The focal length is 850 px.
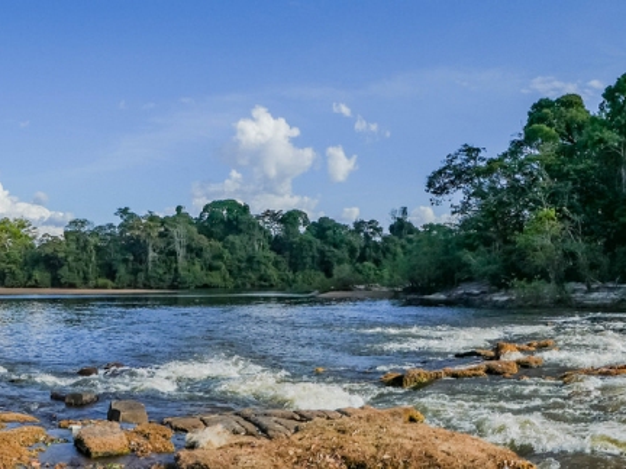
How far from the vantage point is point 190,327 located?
38.6 meters

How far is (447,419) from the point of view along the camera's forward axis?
13.9 m

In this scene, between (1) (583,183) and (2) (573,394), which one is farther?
(1) (583,183)

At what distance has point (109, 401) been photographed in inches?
626

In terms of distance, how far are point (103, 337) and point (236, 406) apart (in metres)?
18.5

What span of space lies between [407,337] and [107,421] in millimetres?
19432

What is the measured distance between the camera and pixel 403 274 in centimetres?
7893

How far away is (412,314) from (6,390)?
33.8 m

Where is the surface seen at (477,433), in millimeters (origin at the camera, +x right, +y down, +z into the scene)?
(2358, 2919, 12787)

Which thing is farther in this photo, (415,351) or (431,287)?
(431,287)

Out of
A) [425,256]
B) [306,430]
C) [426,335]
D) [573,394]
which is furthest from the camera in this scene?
[425,256]

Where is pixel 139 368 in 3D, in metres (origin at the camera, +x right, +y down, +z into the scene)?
(-4.55, 3.51, 21.76)

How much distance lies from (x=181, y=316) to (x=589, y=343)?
2828cm

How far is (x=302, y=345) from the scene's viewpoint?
95.0 ft

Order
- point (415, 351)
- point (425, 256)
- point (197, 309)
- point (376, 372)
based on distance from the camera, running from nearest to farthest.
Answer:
point (376, 372) → point (415, 351) → point (197, 309) → point (425, 256)

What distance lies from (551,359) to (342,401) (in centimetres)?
796

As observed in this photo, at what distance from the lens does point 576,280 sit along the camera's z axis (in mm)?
59325

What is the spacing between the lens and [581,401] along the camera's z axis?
15.1m

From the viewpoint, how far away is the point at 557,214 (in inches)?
2437

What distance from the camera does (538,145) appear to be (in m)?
70.3

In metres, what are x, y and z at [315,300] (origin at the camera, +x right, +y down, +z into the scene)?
(0.00, 6.18, 79.84)

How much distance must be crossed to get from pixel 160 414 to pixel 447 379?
680cm

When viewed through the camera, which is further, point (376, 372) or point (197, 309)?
point (197, 309)
